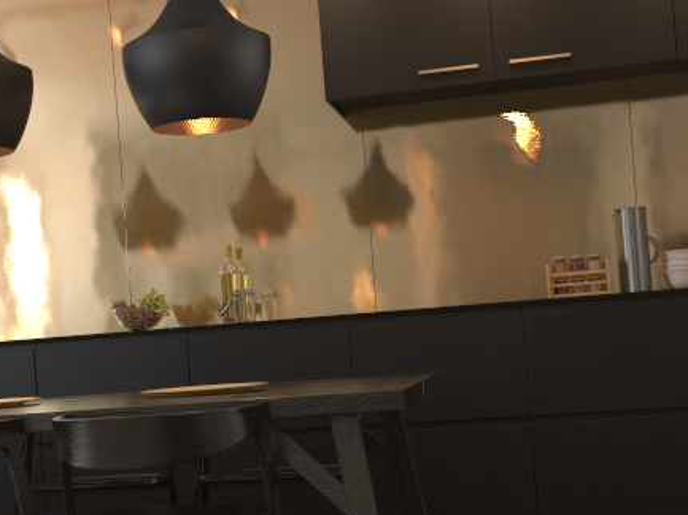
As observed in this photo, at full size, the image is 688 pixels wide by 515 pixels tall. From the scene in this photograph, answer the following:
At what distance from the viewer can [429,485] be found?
5.23 metres

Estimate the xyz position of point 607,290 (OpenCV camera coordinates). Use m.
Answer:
(1.02, 0.13, 5.68)

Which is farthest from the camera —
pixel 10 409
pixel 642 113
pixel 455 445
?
pixel 642 113

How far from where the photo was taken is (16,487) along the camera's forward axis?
10.7ft

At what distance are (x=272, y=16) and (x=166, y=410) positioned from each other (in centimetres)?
317

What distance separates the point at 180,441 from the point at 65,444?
0.88ft

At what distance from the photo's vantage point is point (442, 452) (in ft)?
17.2

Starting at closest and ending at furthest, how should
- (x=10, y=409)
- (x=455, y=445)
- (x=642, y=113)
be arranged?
(x=10, y=409) → (x=455, y=445) → (x=642, y=113)

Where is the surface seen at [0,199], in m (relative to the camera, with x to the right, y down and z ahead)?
(-1.55, -0.27, 6.24)

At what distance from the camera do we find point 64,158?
6.21 meters

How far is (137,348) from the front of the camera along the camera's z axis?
540cm

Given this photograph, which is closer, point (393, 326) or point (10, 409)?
point (10, 409)

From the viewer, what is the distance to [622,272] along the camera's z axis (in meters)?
5.73

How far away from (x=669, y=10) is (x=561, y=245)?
103cm

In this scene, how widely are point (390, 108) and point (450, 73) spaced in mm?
553

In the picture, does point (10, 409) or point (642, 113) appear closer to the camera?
point (10, 409)

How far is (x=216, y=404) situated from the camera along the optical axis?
3.25m

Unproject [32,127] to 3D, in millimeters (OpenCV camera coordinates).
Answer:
(-1397, -585, 6237)

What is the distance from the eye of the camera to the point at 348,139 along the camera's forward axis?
604 cm

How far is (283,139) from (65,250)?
3.57 ft

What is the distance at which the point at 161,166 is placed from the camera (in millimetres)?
6146

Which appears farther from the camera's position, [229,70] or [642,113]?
[642,113]

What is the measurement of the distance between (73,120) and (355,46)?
141 centimetres
